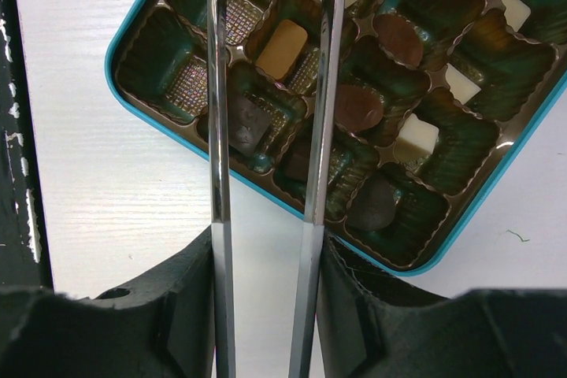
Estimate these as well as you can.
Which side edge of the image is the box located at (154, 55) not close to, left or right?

right

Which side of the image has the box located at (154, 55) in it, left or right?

left

